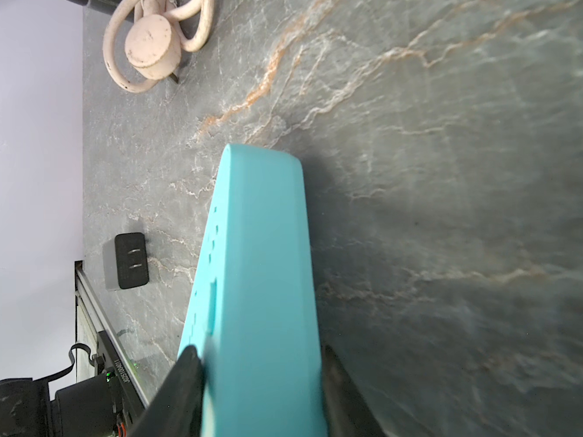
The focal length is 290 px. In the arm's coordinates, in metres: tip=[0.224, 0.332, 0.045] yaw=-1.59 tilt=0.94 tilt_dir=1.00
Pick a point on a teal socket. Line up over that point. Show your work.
Teal socket: pixel (259, 283)
Going straight down, the gripper lands at: (330, 328)
Gap right in the image ≈ 0.006 m, after correcting for the viewing angle (in raw pixels, the point is left of the landing spot)
Gap up in the image ≈ 0.027 m
Image right, in the arm's axes = (cos(yaw), sin(yaw)) = (cos(-1.59), sin(-1.59)) = (-0.019, -1.000)
Image up, in the arm's axes = (-sin(yaw), cos(yaw)) = (1.000, -0.019)
Move = gap right × image right + gap up × image up = 0.006 × (-0.019, -1.000) + 0.027 × (1.000, -0.019) = (0.027, -0.007) m
Goal = tip + move = (0.224, 0.332) + (0.027, -0.007) = (0.251, 0.325) m
Length of the move = √(0.027² + (-0.007)²) = 0.028 m
Already lined up (within 0.02 m)? 0.028 ≥ 0.02, so no
